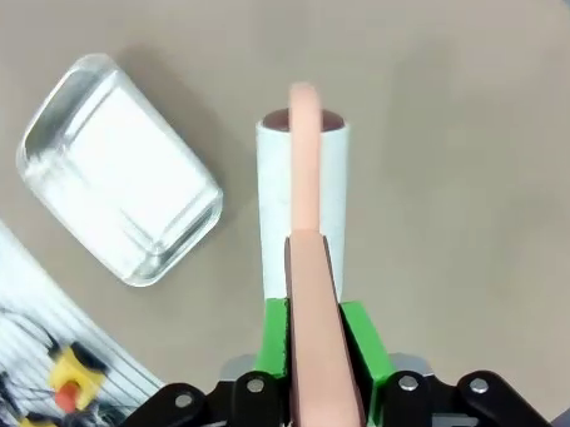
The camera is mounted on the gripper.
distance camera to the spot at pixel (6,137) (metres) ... 0.428
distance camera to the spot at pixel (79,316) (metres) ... 0.666
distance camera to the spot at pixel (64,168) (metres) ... 0.426
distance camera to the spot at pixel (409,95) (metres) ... 0.387
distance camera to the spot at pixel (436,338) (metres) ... 0.461
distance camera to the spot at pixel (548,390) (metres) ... 0.477
